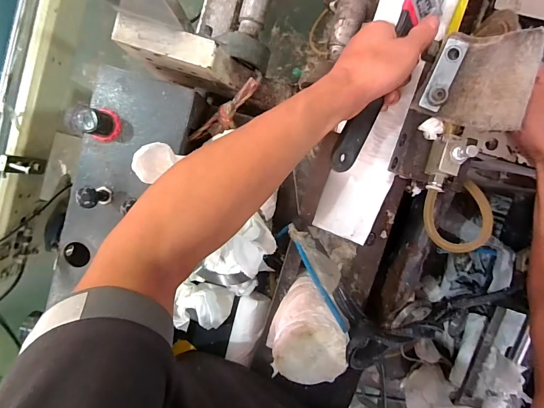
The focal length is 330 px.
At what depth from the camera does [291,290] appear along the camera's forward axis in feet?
1.30

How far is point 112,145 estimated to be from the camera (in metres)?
0.38

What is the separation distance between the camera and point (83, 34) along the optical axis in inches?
24.75

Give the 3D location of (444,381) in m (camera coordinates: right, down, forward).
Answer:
(0.298, 0.306, 0.572)

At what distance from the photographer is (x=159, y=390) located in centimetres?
19.0

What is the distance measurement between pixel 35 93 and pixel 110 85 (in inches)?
11.99

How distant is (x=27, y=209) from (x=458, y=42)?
715 millimetres

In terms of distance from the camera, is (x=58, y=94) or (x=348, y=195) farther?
(x=58, y=94)

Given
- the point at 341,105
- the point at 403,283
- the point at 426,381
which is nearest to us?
the point at 341,105

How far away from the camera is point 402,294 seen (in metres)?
0.38

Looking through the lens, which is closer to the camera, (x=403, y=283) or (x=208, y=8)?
(x=403, y=283)

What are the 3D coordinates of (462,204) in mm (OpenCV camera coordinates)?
(334, 2, 588)

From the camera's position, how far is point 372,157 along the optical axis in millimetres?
387

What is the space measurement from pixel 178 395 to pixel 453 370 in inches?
18.79

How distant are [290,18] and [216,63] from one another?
3.326 ft

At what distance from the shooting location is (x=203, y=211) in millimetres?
249

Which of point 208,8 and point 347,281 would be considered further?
point 208,8

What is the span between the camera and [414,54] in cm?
30.3

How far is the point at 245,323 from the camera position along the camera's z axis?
0.47 meters

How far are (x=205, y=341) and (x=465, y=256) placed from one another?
0.46m

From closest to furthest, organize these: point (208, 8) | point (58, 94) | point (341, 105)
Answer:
point (341, 105) → point (208, 8) → point (58, 94)

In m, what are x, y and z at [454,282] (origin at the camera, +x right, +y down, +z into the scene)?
(0.315, 0.136, 0.575)

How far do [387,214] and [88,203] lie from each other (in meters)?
0.34
